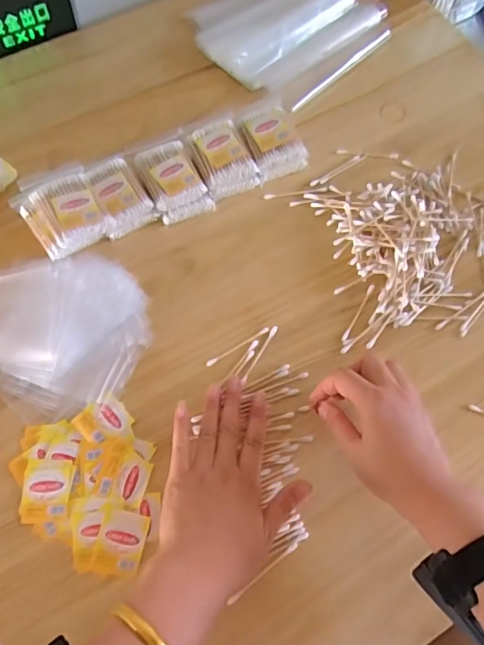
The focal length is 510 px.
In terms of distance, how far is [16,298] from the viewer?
0.50m

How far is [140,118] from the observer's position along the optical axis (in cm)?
61.2

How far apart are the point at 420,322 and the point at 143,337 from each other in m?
0.28

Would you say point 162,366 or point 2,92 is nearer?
point 162,366

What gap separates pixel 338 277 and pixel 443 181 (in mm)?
178

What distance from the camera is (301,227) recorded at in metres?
0.54

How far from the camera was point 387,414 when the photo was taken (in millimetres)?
386

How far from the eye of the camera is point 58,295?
489mm

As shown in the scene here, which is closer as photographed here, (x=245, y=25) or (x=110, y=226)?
(x=110, y=226)

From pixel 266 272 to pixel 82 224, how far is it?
0.19m

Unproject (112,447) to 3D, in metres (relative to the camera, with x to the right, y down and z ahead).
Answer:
(-0.116, 0.113, 0.454)

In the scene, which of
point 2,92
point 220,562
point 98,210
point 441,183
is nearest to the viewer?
point 220,562

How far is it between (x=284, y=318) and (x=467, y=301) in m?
0.19

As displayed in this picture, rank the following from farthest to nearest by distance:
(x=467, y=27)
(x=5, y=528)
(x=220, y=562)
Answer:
(x=467, y=27), (x=5, y=528), (x=220, y=562)

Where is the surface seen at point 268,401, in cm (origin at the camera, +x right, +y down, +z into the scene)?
(2.5, 7.4, 47.2)

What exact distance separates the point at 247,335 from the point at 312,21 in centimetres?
41.9

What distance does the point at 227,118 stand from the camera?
55.8 cm

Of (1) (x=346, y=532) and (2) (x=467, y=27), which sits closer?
(1) (x=346, y=532)

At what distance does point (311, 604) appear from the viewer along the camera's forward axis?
41.4cm

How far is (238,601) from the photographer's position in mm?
415

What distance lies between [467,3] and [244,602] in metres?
0.83

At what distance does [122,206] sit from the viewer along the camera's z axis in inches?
20.29

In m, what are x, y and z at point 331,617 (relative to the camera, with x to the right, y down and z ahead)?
(0.073, 0.239, 0.410)
